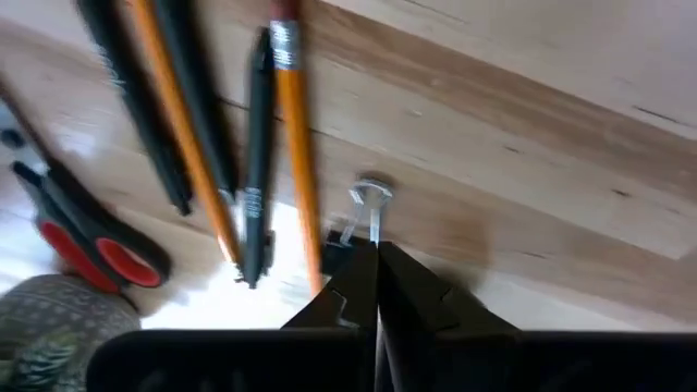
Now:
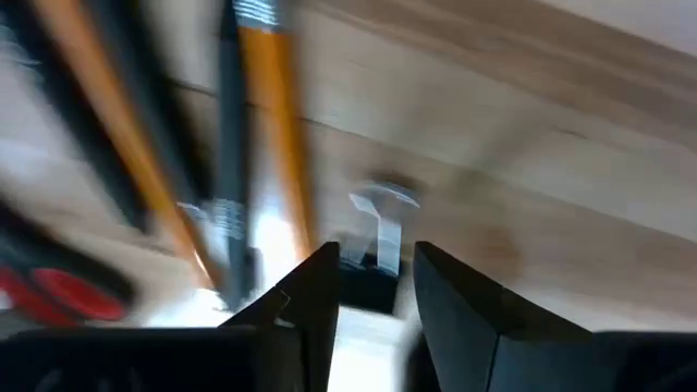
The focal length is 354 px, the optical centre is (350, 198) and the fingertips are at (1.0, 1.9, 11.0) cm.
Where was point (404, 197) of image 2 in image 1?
[386, 192]
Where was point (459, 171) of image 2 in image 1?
[429, 174]
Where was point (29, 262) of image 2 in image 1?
[93, 234]
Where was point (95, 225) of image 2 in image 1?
[142, 204]
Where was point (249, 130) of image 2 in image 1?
[272, 136]
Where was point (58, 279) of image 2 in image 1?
[114, 250]
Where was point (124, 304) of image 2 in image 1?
[162, 273]
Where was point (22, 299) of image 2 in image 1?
[80, 266]
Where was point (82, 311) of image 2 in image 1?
[128, 279]
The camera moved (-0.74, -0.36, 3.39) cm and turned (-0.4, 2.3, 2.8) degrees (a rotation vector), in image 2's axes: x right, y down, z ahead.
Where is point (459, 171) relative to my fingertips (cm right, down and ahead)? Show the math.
Match in image 1: (429, 174)
Lens distortion: small
With the camera's turn undone = (429, 174) rotated by (0.4, -2.3, -2.8) degrees = (413, 168)
Disparity in x = 413 - 459 = -46 px
Pixels from centre = 413 - 350 = 63 px
Depth = (focal length * move right - pixels from centre * move ahead) / disparity = (354 * (-0.74) - 63 * 3.39) / (-46) = (-261.96 - 213.57) / (-46) = -475.53 / (-46) = 10.3 cm
Right of the camera = (x - centre x) * depth / focal length = (459 - 350) * 10.3 / 354 = 3.2 cm
Down from the camera = (y - centre y) * depth / focal length = (171 - 198) * 10.3 / 354 = -0.8 cm
From the fingertips = (right, down, depth) - fingertips = (3.2, -0.8, 10.3) - (1.0, 1.9, 11.0) = (2.2, -2.7, -0.7) cm
Between the fingers? no
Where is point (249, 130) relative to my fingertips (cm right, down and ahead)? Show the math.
Match in image 1: (272, 136)
Lens distortion: small
With the camera's turn undone = (272, 136) rotated by (0.4, -2.3, -2.8) degrees = (254, 137)
Disparity in y = 137 - 130 = 7 px, too small to triangulate
Estimated depth ≈ 10.8 cm
Right of the camera = (x - centre x) * depth / focal length = (249 - 350) * 10.8 / 354 = -3.1 cm
Down from the camera = (y - centre y) * depth / focal length = (130 - 198) * 10.8 / 354 = -2.1 cm
From the fingertips = (right, down, depth) - fingertips = (-3.1, -2.1, 10.8) - (1.0, 1.9, 11.0) = (-4.1, -4.0, -0.2) cm
Between the fingers? no
